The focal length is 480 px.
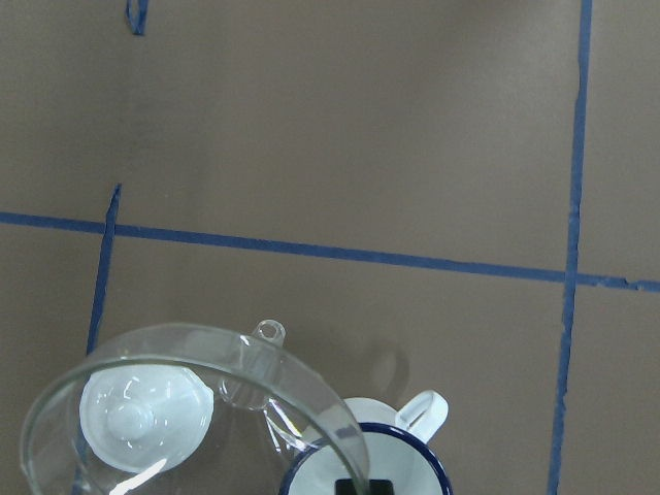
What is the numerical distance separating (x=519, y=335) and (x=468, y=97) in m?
0.21

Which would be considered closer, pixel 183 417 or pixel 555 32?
pixel 183 417

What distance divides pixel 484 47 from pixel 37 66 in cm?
40.0

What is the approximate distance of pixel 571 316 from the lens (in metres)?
0.41

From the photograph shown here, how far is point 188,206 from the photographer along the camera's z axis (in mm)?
417

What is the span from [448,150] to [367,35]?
0.412ft

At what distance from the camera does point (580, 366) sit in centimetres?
40.7

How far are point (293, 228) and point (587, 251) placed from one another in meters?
0.26

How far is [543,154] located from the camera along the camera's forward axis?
42.0 cm

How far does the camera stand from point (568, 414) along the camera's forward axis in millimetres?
405

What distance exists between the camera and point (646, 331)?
0.41 meters

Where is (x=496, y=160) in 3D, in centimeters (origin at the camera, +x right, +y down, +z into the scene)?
(14.6, -7.8, 42.0)

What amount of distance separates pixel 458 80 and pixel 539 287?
194 mm

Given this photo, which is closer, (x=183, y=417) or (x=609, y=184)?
(x=183, y=417)

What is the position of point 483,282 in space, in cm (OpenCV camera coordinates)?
(13.2, 2.8, 41.2)

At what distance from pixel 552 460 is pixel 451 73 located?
1.129 ft

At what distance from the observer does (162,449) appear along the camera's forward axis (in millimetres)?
370

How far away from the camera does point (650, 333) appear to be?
0.41 meters

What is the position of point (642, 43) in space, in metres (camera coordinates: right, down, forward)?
(0.281, -0.185, 0.427)

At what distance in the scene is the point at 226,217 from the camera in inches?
16.40
